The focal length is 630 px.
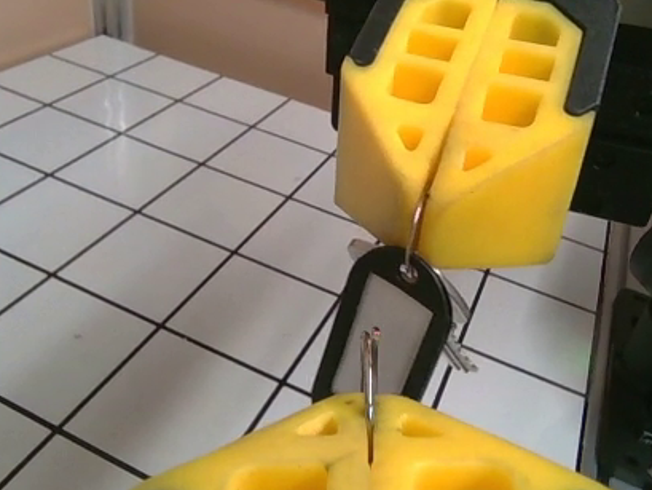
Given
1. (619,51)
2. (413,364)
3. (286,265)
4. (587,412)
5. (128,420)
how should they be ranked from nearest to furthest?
(413,364)
(619,51)
(128,420)
(587,412)
(286,265)

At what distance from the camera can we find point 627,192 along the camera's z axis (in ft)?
0.56

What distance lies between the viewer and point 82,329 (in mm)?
454

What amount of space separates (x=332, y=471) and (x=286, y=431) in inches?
0.43

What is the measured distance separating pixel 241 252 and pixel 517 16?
428 mm

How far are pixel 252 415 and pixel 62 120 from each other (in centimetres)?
42.1

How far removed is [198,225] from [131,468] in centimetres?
23.4

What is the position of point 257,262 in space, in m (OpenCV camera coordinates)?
(-0.057, 0.014, 0.534)

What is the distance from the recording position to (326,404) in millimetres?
88

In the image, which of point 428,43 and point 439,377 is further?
point 439,377

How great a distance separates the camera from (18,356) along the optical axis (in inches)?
16.90

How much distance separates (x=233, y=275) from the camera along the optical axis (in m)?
0.52

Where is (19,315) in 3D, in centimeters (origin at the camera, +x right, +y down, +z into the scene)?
(-21.5, 4.9, 45.7)

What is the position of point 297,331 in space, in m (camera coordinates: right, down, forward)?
(-0.021, 0.063, 0.479)

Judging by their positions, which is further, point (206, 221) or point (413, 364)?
point (206, 221)

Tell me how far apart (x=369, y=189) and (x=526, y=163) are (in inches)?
1.16

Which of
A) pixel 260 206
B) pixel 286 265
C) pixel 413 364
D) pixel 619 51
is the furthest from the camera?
pixel 260 206

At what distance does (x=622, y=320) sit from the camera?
1.662ft

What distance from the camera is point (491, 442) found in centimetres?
7.6

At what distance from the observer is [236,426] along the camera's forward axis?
1.341 feet

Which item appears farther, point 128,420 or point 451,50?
point 128,420

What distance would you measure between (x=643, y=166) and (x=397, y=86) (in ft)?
0.27

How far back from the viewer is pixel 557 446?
0.42 meters
